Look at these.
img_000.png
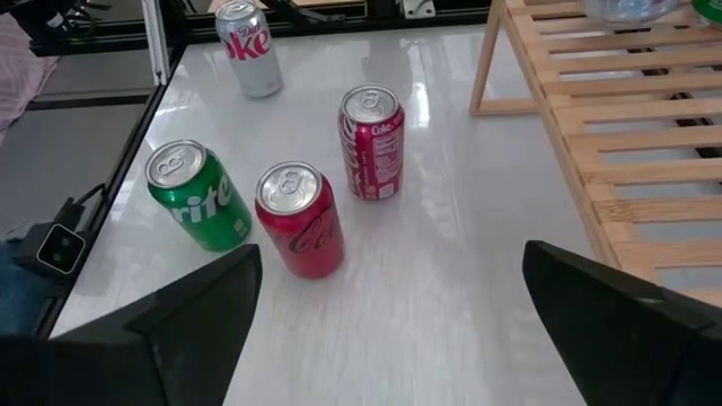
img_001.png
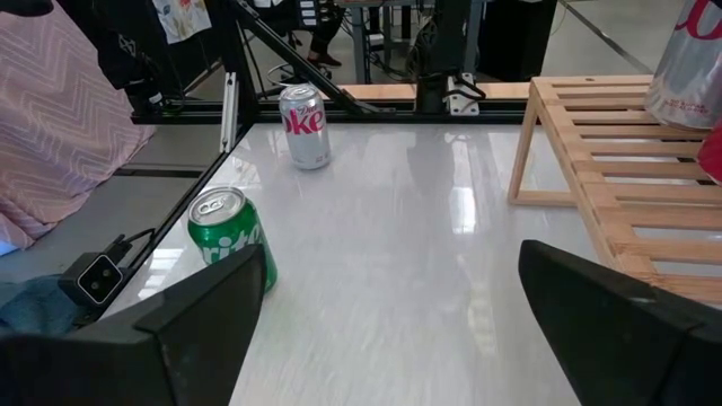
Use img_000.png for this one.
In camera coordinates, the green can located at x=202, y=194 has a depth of 12.7 inches.
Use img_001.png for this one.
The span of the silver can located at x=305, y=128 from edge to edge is 2.5 inches.
